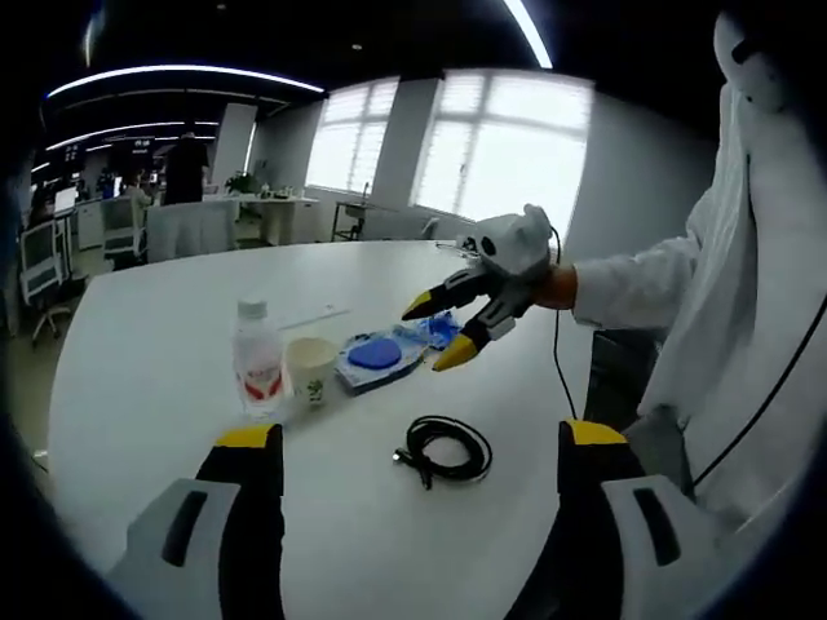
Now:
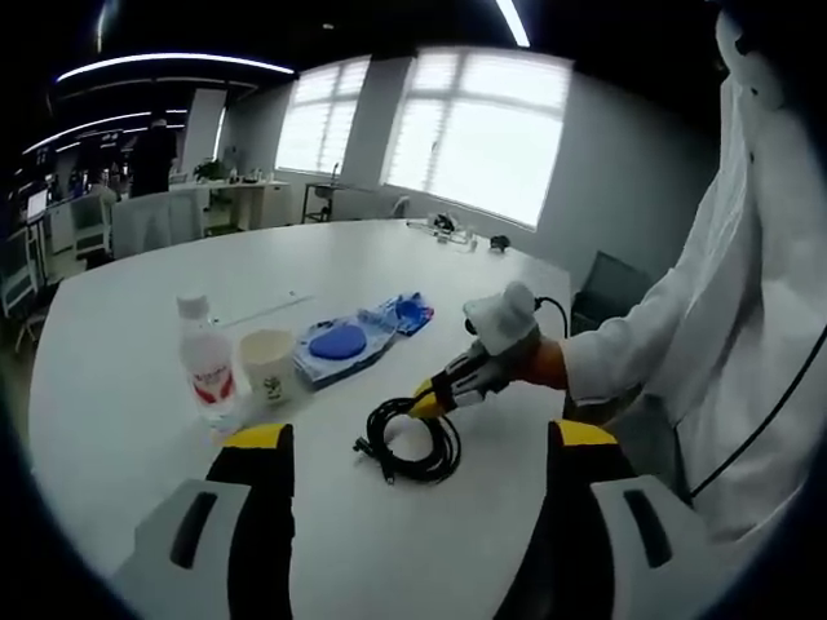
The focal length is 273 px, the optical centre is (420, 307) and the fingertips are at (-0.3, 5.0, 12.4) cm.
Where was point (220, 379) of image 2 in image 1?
[271, 377]
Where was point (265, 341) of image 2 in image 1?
[310, 347]
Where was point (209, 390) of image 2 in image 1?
[259, 387]
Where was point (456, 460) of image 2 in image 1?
[487, 467]
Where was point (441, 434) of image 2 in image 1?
[472, 443]
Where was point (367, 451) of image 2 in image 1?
[406, 459]
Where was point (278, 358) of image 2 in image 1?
[324, 363]
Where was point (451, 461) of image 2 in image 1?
[482, 468]
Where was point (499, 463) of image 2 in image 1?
[525, 471]
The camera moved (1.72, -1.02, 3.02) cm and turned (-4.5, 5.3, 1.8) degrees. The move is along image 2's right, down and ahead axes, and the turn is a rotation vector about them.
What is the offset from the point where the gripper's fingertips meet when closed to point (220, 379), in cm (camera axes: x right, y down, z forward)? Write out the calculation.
Match in image 1: (271, 377)
Lens distortion: too large to triangulate
Depth ≈ 21.0 cm
Right of the camera ≈ -19.9 cm
Down from the camera ≈ 7.1 cm
Offset = (right, down, depth) - fingertips = (-19.9, 7.1, 21.0) - (-0.3, 5.0, 12.4) = (-19.6, 2.1, 8.6) cm
Between the fingers? no
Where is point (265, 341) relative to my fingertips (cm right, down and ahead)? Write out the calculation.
Match in image 1: (310, 347)
Lens distortion: too large to triangulate
Depth ≈ 29.8 cm
Right of the camera ≈ -19.3 cm
Down from the camera ≈ 4.2 cm
Offset = (right, down, depth) - fingertips = (-19.3, 4.2, 29.8) - (-0.3, 5.0, 12.4) = (-19.0, -0.8, 17.4) cm
Between the fingers? no
